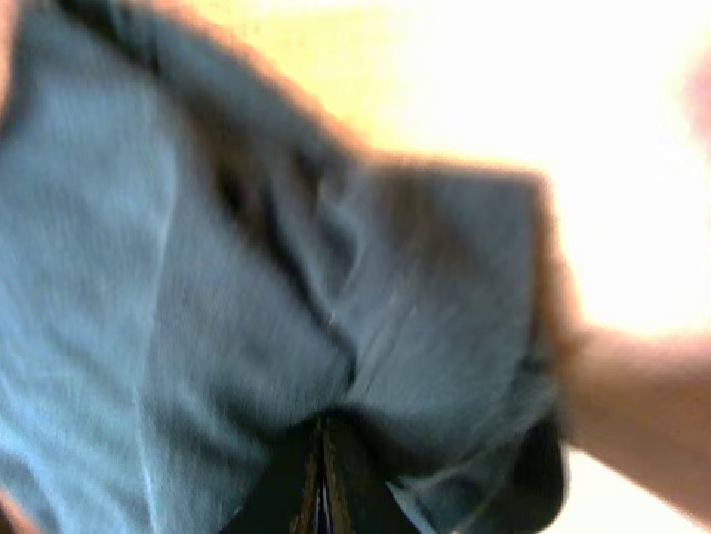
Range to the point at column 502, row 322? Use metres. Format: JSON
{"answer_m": 0.09}
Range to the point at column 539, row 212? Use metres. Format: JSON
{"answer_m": 0.09}
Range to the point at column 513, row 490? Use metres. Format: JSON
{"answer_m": 0.10}
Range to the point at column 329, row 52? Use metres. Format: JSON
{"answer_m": 0.11}
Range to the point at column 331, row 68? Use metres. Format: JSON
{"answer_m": 0.11}
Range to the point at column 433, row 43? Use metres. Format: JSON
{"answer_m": 0.09}
